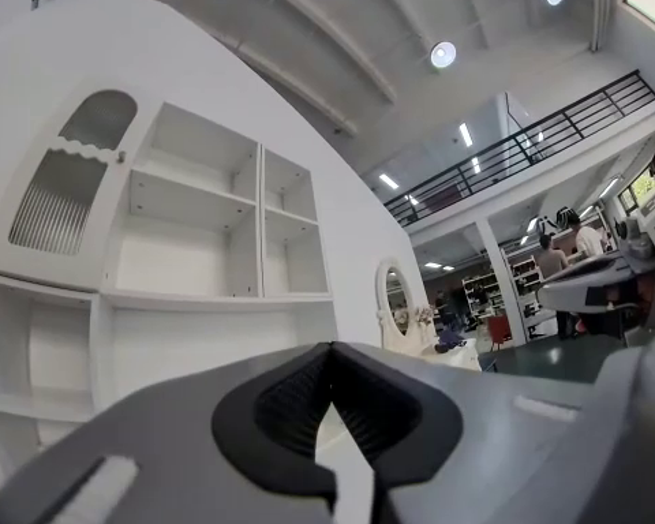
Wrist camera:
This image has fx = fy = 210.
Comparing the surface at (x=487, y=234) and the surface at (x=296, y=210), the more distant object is the surface at (x=487, y=234).
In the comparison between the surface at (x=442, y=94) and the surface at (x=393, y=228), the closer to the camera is the surface at (x=393, y=228).
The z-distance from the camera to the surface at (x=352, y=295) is 1.26 meters.
